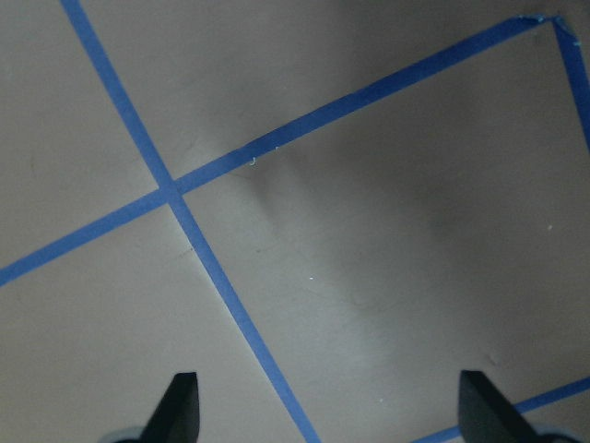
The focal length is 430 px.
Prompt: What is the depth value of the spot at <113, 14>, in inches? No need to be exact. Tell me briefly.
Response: Depth: 9 inches.

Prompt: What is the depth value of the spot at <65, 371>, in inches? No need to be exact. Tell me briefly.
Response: Depth: 11 inches.

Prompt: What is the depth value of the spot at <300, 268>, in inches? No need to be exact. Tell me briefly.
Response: Depth: 10 inches.

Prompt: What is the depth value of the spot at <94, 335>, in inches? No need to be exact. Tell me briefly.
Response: Depth: 10 inches.

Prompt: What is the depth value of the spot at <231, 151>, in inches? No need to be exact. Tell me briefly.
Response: Depth: 9 inches.

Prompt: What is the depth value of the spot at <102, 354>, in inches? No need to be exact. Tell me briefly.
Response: Depth: 10 inches.

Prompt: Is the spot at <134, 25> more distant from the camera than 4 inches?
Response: Yes.

